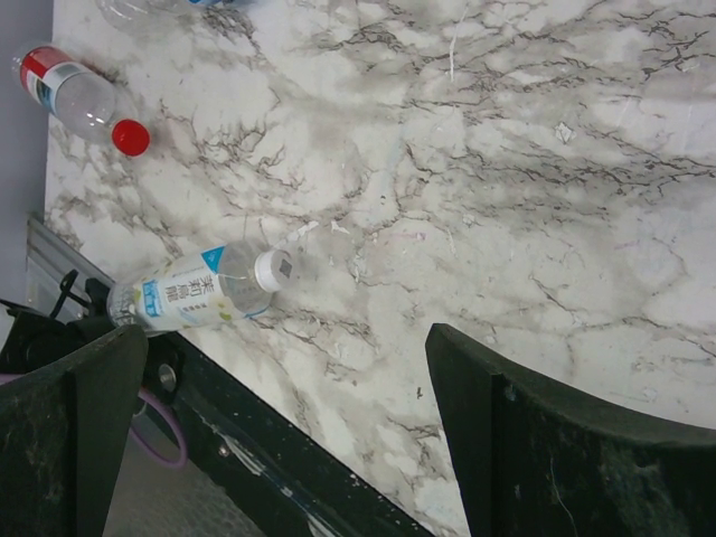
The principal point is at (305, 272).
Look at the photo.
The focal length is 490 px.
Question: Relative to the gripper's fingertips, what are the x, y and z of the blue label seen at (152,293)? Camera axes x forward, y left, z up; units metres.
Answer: (0.264, 0.124, 0.000)

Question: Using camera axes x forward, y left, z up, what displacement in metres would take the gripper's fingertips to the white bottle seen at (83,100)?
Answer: (0.324, 0.212, 0.187)

